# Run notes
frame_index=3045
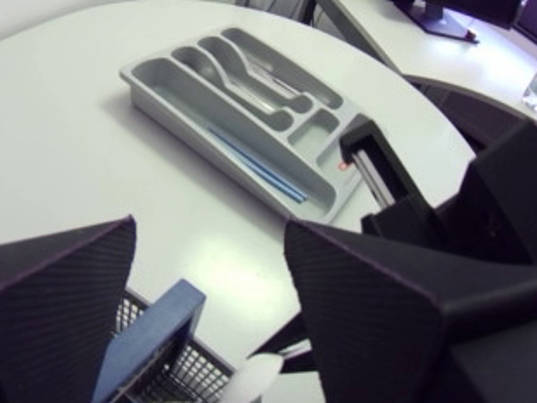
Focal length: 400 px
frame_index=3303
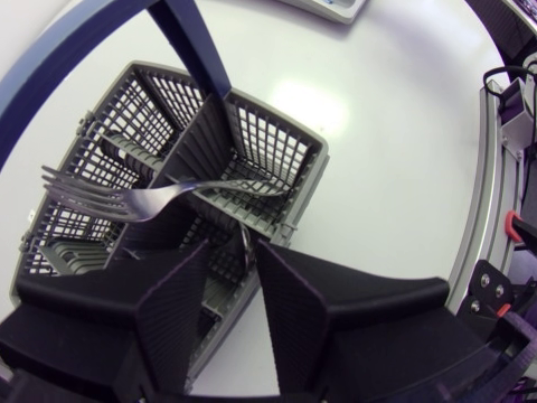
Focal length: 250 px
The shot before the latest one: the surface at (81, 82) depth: 22 in
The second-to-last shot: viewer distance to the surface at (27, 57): 22 in
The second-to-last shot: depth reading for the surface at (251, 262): 18 in
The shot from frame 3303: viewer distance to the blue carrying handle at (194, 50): 4 in
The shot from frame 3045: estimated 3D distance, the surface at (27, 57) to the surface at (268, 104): 17 in
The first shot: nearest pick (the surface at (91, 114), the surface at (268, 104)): the surface at (91, 114)
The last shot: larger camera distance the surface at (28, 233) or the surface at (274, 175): the surface at (274, 175)
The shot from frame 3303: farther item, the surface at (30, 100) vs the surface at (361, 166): the surface at (361, 166)
